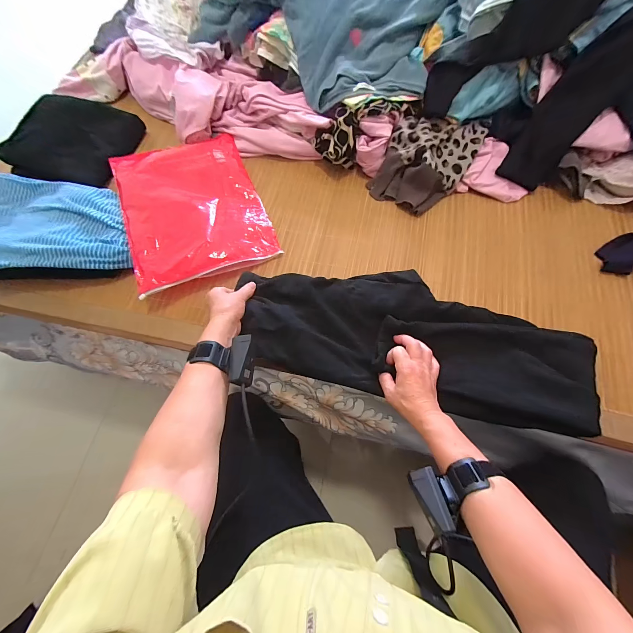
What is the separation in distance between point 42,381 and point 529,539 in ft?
4.756

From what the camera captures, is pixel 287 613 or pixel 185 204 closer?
pixel 287 613

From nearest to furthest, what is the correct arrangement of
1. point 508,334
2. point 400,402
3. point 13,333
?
point 400,402 < point 508,334 < point 13,333

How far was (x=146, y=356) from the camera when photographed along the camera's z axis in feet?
1.988

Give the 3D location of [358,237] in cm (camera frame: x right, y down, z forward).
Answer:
(8.9, -16.8, 59.6)

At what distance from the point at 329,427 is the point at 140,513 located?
403 millimetres

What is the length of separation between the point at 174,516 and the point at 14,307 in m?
0.678

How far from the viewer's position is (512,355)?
460 mm

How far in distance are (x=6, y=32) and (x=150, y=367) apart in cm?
115.0

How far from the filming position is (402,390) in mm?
430

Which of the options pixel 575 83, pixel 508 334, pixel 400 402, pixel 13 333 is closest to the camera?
pixel 400 402

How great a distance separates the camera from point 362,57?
63.4 centimetres

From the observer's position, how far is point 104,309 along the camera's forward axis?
58.2 cm

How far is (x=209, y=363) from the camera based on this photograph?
38.6 cm

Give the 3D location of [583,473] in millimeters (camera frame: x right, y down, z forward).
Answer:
(429, 252, 450)

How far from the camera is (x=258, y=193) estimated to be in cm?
65.4

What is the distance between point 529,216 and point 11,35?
5.121 ft

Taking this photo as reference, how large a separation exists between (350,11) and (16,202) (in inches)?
34.46

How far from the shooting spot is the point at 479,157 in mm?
613

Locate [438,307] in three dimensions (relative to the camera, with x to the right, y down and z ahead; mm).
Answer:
(223, -16, 513)

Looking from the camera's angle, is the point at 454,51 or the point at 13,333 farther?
the point at 13,333

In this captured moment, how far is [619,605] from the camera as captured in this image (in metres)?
0.227

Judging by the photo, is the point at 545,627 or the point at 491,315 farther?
the point at 491,315
